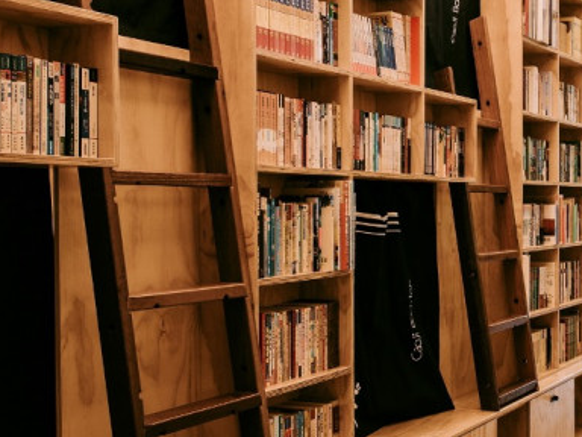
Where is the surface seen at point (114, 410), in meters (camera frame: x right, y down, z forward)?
(-0.40, 0.44, 2.26)

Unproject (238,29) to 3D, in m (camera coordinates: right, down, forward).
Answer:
(-0.14, -0.53, 2.69)

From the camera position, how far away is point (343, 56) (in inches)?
122

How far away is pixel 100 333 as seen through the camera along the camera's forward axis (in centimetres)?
228

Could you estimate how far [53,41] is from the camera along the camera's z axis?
93.8 inches

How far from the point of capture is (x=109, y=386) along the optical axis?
2.26 metres

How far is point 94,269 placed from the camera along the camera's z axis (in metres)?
2.27

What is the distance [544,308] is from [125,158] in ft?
8.76

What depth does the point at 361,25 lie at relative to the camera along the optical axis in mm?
3252

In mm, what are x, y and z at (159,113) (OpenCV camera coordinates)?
(-347, -287, 2668)

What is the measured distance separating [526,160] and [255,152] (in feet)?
7.26

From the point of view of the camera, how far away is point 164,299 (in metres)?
2.32

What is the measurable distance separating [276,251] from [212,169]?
0.32 metres

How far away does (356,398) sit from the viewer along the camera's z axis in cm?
347

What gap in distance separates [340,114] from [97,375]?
1.13 m

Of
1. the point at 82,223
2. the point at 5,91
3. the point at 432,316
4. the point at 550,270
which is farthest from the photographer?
the point at 550,270

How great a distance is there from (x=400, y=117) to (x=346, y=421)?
1.16 meters

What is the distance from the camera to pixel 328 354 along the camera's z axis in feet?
10.0

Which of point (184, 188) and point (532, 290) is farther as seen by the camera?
point (532, 290)

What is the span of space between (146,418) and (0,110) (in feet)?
2.57

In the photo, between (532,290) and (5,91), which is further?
(532,290)

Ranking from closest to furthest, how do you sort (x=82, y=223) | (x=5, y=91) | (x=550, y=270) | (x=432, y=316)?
(x=5, y=91), (x=82, y=223), (x=432, y=316), (x=550, y=270)
